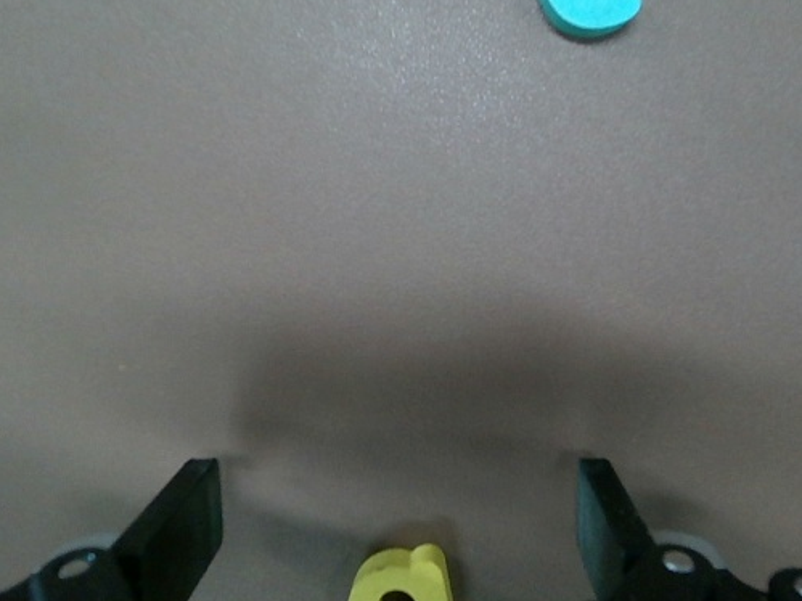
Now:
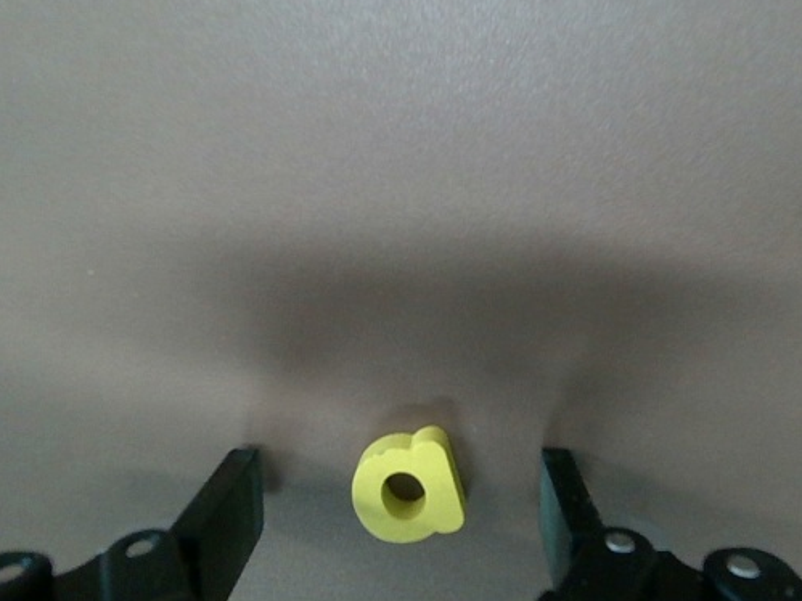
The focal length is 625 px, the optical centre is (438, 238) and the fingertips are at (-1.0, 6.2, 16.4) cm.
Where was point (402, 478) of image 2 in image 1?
[398, 596]
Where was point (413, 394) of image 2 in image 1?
[413, 508]
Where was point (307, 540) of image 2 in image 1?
out of view
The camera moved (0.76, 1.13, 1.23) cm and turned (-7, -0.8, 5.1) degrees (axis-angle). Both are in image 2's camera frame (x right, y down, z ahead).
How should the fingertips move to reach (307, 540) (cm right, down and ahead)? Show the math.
In image 1: out of view, so can't triangulate
Estimated depth ≈ 15.6 cm
Right of the camera = (x - centre x) × depth / focal length = (307 - 438) × 15.6 / 625 = -3.3 cm
Down from the camera = (y - centre y) × depth / focal length = (540 - 238) × 15.6 / 625 = 7.5 cm
Offset = (right, down, depth) - fingertips = (-3.3, 7.5, 15.6) - (-1.0, 6.2, 16.4) = (-2.3, 1.3, -0.8) cm
Would closing now pinch that exact spot? maybe
